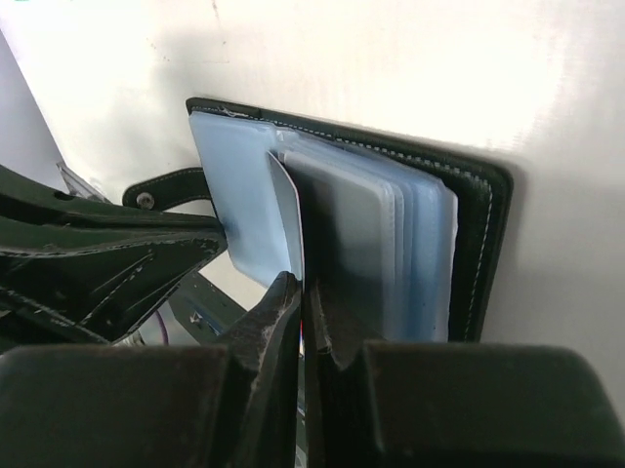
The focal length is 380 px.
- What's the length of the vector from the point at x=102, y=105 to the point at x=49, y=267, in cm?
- 19.8 centimetres
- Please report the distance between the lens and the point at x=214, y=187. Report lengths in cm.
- 20.3 centimetres
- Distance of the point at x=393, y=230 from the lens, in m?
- 0.105 metres
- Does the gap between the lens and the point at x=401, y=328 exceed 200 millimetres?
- no
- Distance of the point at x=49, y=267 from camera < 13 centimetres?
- no
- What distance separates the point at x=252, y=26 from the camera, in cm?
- 13.8 centimetres
